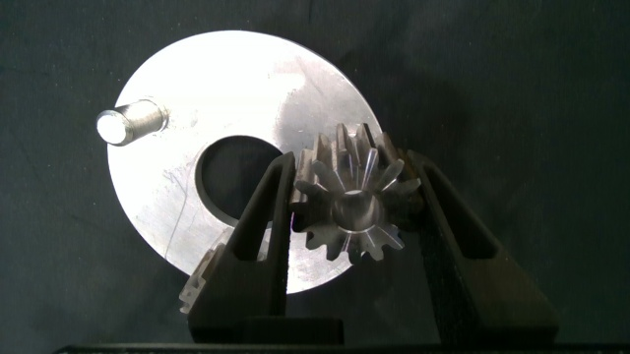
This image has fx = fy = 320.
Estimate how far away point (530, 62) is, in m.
0.130
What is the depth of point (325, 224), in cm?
10.1
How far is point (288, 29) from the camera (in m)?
0.132
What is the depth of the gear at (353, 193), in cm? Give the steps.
Actual size ≈ 4.0 cm
Opposite edges: (341, 250), (368, 131)
Apparent size = √((368 − 341)² + (250 − 131)²) = 122 px
Distance from the camera = focal length × actual size ÷ apparent size = 320 × 4.0 ÷ 122 = 10.5 cm
